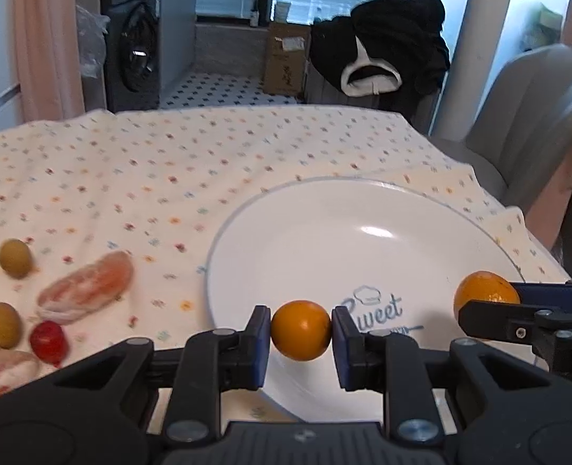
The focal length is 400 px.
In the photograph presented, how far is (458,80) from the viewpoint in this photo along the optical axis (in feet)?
3.65

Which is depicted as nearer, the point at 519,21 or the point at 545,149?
the point at 545,149

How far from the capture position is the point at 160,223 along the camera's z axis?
11.46 inches

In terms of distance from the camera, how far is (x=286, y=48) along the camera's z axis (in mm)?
2198

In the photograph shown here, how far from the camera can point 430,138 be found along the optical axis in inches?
47.63

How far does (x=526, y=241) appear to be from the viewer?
12.73 inches

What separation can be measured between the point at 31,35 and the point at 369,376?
3.929ft

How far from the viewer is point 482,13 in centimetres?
95.8

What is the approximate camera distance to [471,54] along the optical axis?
1047 mm

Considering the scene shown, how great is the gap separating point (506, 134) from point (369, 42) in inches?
19.52

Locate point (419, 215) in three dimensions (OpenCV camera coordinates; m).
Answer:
(0.102, -0.013, 0.289)

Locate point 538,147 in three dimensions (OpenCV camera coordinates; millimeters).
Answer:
(627, -210, 819)

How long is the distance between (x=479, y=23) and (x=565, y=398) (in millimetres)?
1266

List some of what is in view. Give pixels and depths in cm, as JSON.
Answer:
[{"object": "white plate", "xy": [307, 233], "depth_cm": 27.5}, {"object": "grey chair", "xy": [535, 117], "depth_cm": 89.1}, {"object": "small smooth orange fruit", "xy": [301, 329], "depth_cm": 13.3}]

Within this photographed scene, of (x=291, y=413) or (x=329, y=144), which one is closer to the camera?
(x=291, y=413)

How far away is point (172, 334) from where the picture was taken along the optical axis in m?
0.22

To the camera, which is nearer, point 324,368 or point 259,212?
point 324,368

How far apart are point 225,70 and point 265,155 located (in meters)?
2.46
